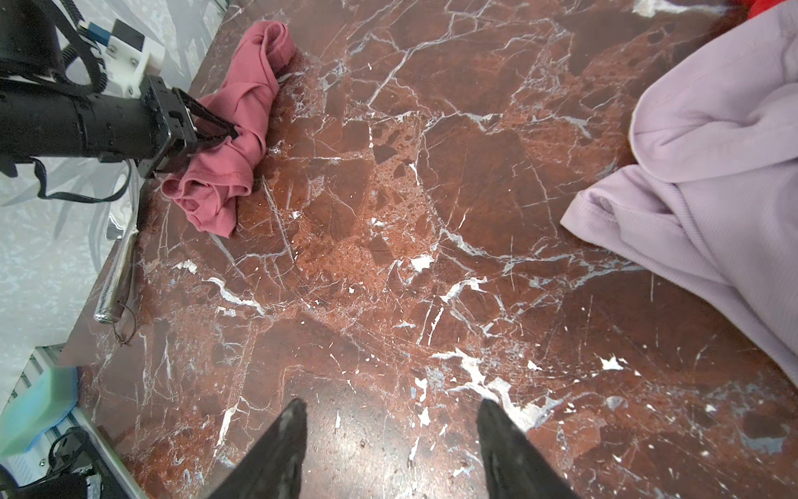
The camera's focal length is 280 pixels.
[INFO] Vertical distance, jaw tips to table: 15.6 centimetres.
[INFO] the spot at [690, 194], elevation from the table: 2.9 centimetres.
